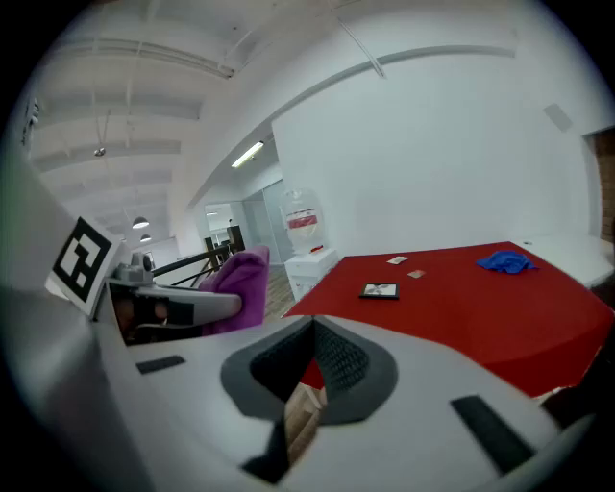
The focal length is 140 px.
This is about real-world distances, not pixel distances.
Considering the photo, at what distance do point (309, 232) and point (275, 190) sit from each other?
3287 millimetres

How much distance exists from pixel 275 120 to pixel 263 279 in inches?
63.76

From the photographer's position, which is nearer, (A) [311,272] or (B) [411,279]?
(B) [411,279]

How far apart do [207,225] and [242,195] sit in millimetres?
1491

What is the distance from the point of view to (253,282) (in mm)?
150

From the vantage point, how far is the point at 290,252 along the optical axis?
160.96 inches

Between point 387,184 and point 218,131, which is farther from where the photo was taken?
point 218,131

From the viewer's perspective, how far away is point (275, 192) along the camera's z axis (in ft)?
12.426

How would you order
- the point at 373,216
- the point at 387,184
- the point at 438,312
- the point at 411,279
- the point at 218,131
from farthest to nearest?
the point at 218,131 → the point at 373,216 → the point at 387,184 → the point at 411,279 → the point at 438,312

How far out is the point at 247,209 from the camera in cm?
460.0

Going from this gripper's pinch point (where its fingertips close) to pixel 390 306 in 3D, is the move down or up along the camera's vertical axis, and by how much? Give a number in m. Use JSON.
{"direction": "down", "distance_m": 0.163}

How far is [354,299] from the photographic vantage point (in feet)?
1.812

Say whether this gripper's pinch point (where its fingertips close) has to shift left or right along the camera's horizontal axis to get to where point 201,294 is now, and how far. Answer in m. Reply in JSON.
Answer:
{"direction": "left", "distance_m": 0.094}

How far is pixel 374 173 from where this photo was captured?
86.7 centimetres

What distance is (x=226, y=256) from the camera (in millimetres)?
1911

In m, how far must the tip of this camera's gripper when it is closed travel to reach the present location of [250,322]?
0.075

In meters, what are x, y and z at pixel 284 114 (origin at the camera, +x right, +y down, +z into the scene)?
(-0.231, -1.207, 1.074)

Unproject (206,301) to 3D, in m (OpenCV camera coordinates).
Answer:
(-0.096, 0.053, 0.113)

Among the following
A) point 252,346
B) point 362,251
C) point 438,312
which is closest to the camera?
point 252,346

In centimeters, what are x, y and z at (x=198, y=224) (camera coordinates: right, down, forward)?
(-319.7, -57.7, 355.3)

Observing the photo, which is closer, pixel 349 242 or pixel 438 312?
pixel 438 312

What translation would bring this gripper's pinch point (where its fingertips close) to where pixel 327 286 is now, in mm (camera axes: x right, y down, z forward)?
(96, 163, 611)

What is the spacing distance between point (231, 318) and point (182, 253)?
500.2 cm

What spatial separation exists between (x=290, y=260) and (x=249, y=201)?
421.4cm

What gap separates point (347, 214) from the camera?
3.418 ft

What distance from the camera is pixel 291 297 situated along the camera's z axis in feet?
7.717

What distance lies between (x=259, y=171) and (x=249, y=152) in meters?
0.798
